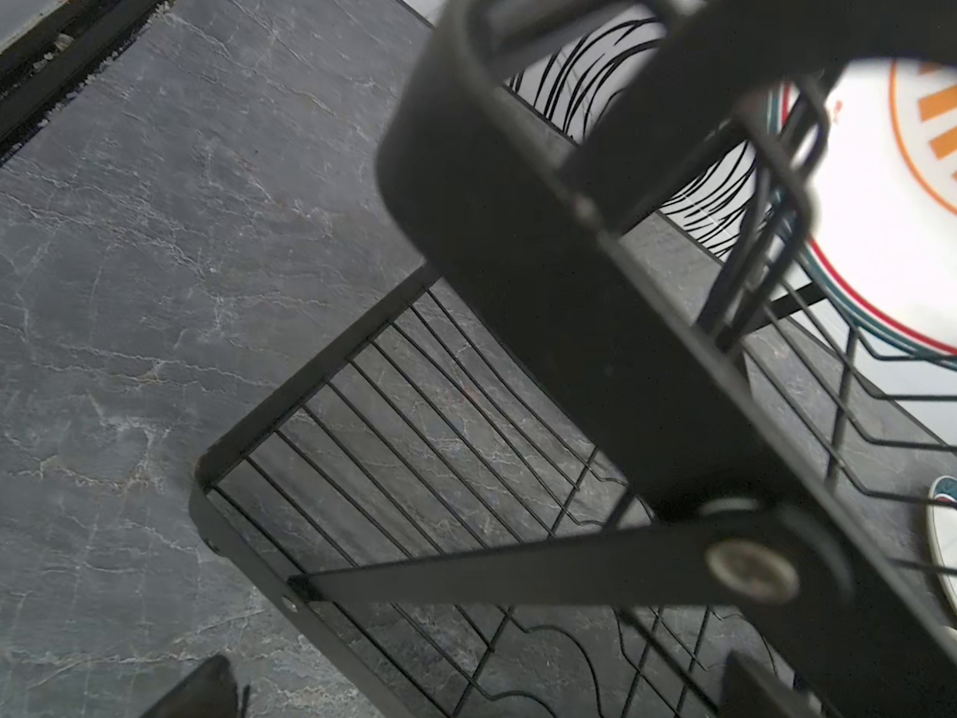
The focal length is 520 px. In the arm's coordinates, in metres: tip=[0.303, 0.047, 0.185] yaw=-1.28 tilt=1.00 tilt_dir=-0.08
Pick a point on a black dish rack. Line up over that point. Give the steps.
Black dish rack: at (411, 483)
Where the gripper would land: (282, 657)
Gap right in the image ≈ 0.059 m
Gap up in the image ≈ 0.083 m
Image right, in the arm's axes = (cos(yaw), sin(yaw)) = (cos(-1.28), sin(-1.28)) = (0.287, -0.958)
Image up, in the arm's axes = (-sin(yaw), cos(yaw)) = (0.958, 0.287)
Move = gap right * image right + gap up * image up = 0.059 * (0.287, -0.958) + 0.083 * (0.958, 0.287) = (0.096, -0.033) m
New position = tip + move = (0.303, 0.047) + (0.096, -0.033) = (0.399, 0.014) m
Distance to move = sqrt(0.096^2 + (-0.033)^2) = 0.102 m
Lined up to begin with (within 0.02 m)? 0.102 >= 0.02, so no
